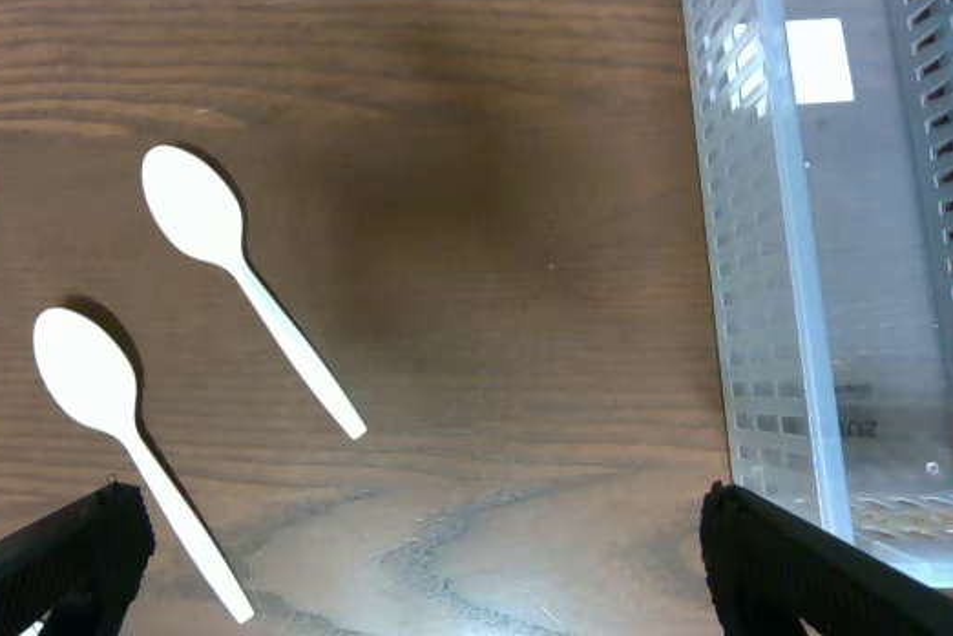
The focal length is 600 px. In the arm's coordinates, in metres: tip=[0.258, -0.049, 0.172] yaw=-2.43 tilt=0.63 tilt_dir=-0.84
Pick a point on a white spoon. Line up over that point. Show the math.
White spoon: at (190, 198)
Where the gripper would land: (419, 448)
Error right in the picture ~ -0.115 m
Error up in the picture ~ 0.120 m
Picture right, in the arm's axes = (cos(yaw), sin(yaw)) = (cos(-2.43), sin(-2.43)) = (-0.757, -0.653)
Picture up, in the arm's axes = (-sin(yaw), cos(yaw)) = (0.653, -0.757)
Move = error right * picture right + error up * picture up = -0.115 * (-0.757, -0.653) + 0.120 * (0.653, -0.757) = (0.165, -0.016) m
Goal = tip + move = (0.258, -0.049) + (0.165, -0.016) = (0.423, -0.065) m
Length of the move = sqrt(0.165**2 + (-0.016)**2) = 0.166 m
Lined up before moving (within 0.02 m)? 0.166 >= 0.02, so no
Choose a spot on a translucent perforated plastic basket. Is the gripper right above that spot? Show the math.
Translucent perforated plastic basket: at (844, 63)
Where the gripper would land: (419, 448)
Error right in the picture ~ 0.212 m
Error up in the picture ~ 0.191 m
Picture right, in the arm's axes = (cos(yaw), sin(yaw)) = (cos(-2.43), sin(-2.43)) = (-0.757, -0.653)
Picture up, in the arm's axes = (-sin(yaw), cos(yaw)) = (0.653, -0.757)
Move = error right * picture right + error up * picture up = 0.212 * (-0.757, -0.653) + 0.191 * (0.653, -0.757) = (-0.036, -0.283) m
Goal = tip + move = (0.258, -0.049) + (-0.036, -0.283) = (0.222, -0.332) m
Length of the move = sqrt((-0.036)**2 + (-0.283)**2) = 0.285 m
Lined up (within 0.02 m)? 0.285 >= 0.02, so no
